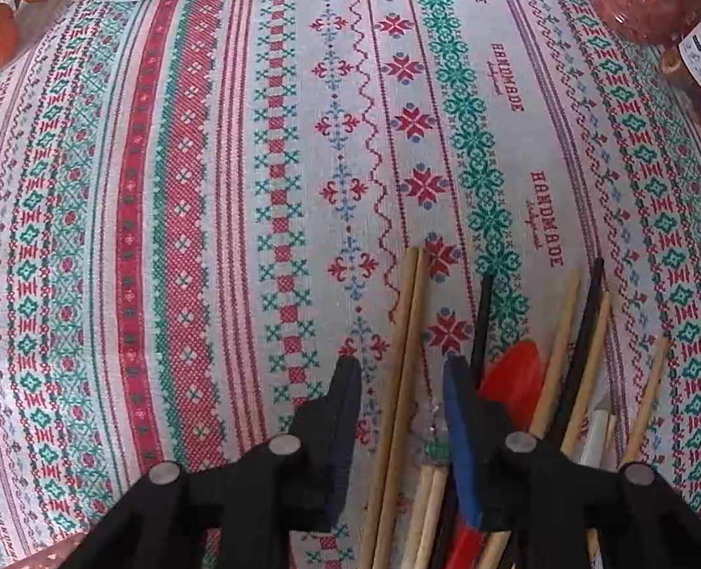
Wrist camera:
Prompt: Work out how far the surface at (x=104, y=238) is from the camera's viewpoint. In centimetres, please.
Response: approx. 15.4 cm

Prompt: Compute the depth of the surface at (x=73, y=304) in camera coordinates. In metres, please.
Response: approx. 0.150 m

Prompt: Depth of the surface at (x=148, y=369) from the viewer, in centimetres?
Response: approx. 14.5 cm

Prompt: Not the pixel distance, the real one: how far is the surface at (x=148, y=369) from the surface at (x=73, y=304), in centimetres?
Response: approx. 5.1 cm

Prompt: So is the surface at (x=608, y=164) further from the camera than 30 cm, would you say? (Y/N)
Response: N

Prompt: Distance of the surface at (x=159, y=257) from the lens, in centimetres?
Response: approx. 15.2 cm

